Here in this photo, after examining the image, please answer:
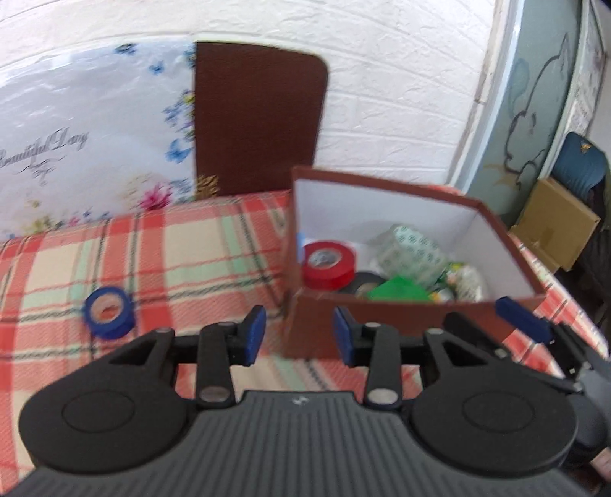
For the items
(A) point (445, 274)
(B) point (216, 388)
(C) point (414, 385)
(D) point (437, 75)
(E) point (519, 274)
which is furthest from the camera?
(D) point (437, 75)

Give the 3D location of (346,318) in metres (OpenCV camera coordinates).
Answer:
(0.021, 0.031, 0.121)

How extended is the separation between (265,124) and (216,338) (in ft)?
1.214

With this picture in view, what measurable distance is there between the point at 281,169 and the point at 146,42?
290 mm

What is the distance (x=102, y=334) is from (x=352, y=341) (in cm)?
23.4

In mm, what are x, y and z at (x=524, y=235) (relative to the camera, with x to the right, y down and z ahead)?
(1027, -48, 986)

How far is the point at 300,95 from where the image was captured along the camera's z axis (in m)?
0.386

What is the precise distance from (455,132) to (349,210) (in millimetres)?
511

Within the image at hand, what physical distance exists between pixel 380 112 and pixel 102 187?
0.496m

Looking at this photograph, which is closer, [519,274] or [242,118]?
[519,274]

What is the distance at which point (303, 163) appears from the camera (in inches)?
18.21

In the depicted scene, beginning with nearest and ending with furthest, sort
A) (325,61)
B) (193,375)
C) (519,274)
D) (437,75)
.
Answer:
(193,375), (519,274), (325,61), (437,75)

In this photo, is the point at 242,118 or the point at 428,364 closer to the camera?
the point at 428,364

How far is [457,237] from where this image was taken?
379mm

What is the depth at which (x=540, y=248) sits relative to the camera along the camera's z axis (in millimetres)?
930

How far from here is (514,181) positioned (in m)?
0.929

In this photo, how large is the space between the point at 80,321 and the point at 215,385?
0.255 metres

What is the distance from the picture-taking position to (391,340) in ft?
0.292

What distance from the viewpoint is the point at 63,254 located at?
27.4cm

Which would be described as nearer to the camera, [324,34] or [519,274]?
[519,274]

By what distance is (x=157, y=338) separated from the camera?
0.280 feet

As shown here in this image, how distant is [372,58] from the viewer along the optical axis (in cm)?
40.8

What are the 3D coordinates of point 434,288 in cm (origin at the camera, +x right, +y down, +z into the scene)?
(16.4, 5.1, 31.4)
